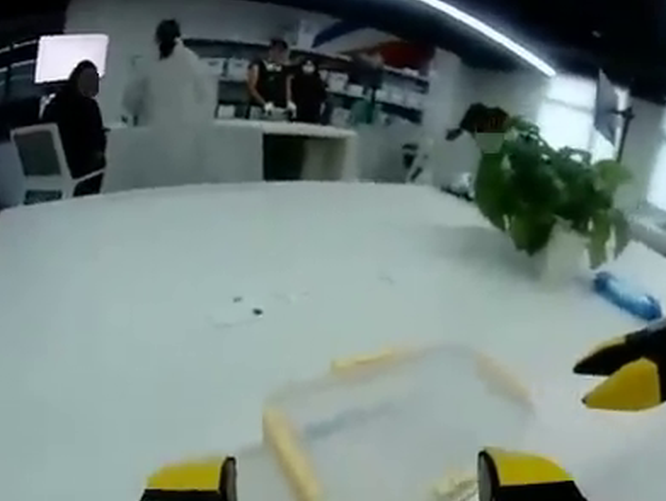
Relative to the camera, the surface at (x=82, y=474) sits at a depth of 18.0 centimetres.
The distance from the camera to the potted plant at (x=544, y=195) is 57.4 centimetres.
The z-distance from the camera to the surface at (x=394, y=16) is 386.8 centimetres.
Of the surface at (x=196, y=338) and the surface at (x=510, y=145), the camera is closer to the surface at (x=196, y=338).
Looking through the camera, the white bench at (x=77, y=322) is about 33.7 centimetres away.
